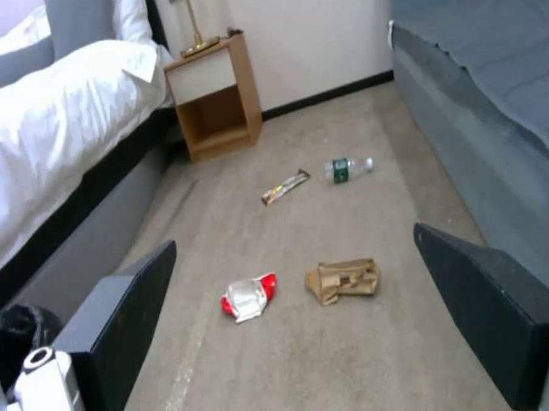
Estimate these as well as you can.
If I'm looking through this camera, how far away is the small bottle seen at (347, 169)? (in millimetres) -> 1088mm
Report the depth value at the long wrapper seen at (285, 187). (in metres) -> 1.208m
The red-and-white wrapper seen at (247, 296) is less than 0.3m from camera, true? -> No
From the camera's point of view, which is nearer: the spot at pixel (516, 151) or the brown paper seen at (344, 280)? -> The spot at pixel (516, 151)
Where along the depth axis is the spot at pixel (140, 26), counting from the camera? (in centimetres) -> 166.2cm
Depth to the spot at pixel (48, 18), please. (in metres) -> 1.567m
